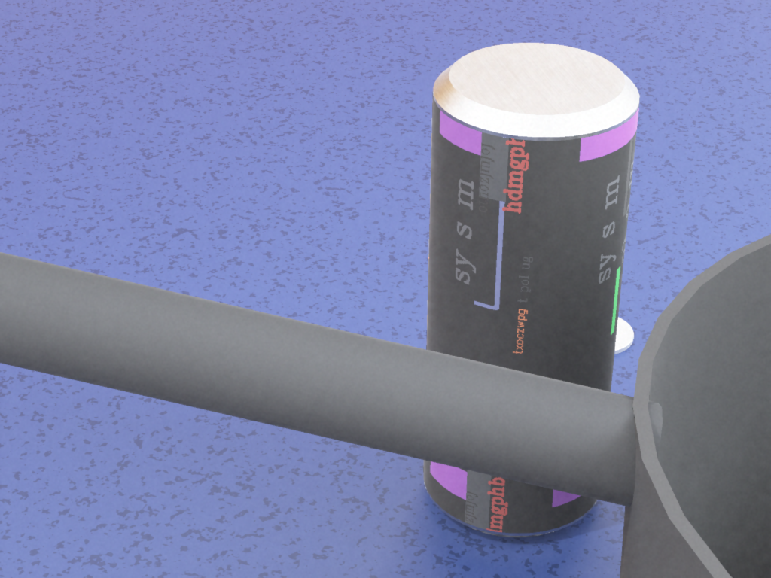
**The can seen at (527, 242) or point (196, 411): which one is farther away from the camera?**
Point (196, 411).

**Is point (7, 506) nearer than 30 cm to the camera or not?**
No.

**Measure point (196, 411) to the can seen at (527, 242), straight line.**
About 15.3 cm.

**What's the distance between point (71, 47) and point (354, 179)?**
About 19.0 cm.

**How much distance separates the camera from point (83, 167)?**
About 65.8 cm.

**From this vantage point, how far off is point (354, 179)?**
About 65.0 cm.

